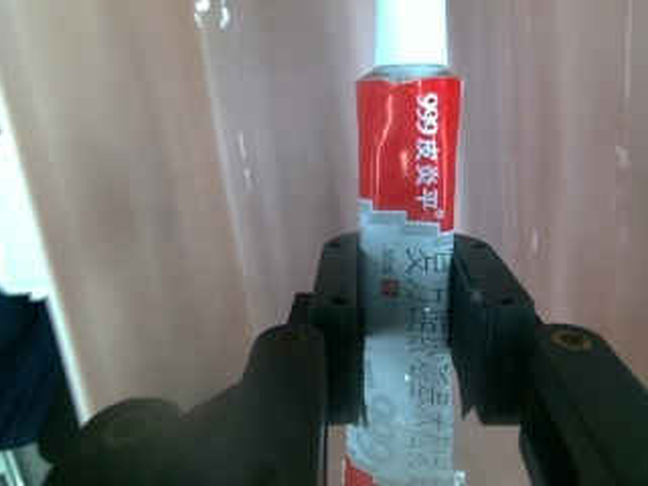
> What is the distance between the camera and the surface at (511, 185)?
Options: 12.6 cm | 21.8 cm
21.8 cm
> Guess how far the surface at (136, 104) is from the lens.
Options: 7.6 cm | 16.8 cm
16.8 cm
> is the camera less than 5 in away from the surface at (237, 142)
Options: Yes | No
No
